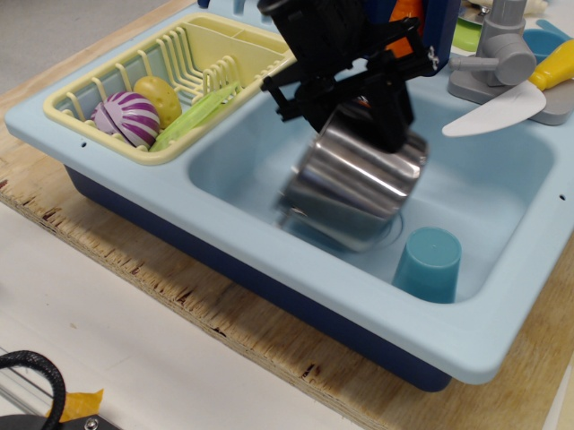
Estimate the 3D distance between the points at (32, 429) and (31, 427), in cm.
0.1
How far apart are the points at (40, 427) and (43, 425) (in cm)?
0.2
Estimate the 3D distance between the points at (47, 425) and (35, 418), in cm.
0.7
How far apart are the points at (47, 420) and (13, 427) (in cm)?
1.6
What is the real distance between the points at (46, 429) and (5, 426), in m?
0.020
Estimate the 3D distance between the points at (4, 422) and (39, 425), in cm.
1.8
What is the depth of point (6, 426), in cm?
26.4
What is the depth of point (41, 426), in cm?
26.4
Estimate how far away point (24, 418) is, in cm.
26.7
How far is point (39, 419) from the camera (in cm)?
26.6
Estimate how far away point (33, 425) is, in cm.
26.4
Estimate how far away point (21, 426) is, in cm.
26.4
